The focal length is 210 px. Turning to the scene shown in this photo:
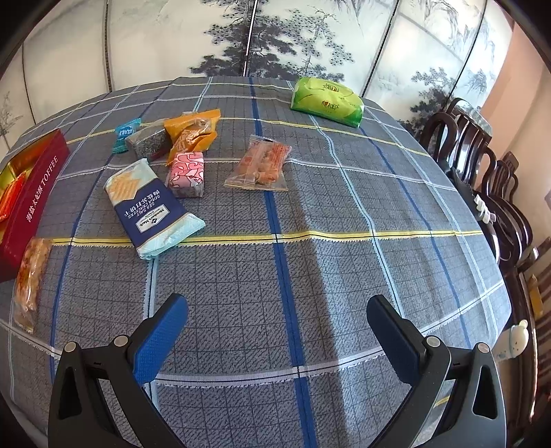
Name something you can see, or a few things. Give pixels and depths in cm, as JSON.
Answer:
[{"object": "cracker pack", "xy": [148, 207], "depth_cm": 15.9}, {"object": "grey plaid tablecloth", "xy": [310, 262], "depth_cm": 17.4}, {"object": "green tissue pack", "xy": [327, 98], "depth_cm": 32.0}]

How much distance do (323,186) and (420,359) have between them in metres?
0.21

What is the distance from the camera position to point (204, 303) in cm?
14.1

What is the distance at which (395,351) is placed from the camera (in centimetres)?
6.8

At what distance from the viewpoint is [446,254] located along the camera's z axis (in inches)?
8.51

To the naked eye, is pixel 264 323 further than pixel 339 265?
No

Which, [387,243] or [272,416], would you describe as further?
[387,243]

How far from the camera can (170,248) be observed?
0.16 meters

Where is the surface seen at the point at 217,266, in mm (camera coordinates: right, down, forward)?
(-46, 25, 160)

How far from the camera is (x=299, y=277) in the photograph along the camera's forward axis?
0.17 m

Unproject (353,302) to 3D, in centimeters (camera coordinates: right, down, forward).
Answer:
(6.4, 5.7, 16.2)

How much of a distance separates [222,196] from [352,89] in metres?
0.81

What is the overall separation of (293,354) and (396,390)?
3.92 inches

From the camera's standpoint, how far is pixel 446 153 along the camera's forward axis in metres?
0.69

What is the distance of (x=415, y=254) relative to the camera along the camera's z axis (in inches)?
8.05

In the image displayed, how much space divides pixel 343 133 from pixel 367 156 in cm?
6.9

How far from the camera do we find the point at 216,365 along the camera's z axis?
0.12 metres

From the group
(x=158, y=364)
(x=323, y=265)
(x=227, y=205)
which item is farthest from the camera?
(x=227, y=205)
